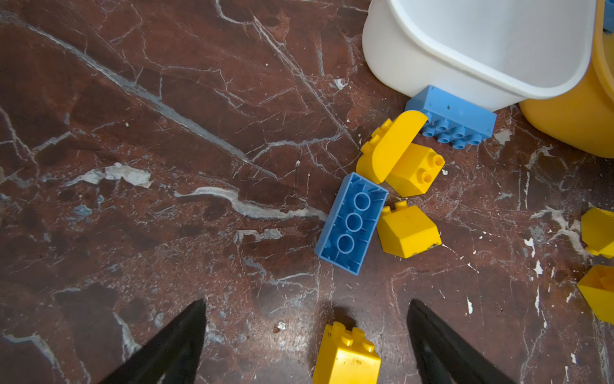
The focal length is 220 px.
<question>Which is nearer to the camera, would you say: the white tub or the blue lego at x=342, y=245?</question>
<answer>The blue lego</answer>
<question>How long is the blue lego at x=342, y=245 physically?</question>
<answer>Approximately 65 mm</answer>
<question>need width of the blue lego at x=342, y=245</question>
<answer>Approximately 36 mm</answer>
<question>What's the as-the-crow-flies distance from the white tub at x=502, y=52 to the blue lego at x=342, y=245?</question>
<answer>Approximately 243 mm</answer>
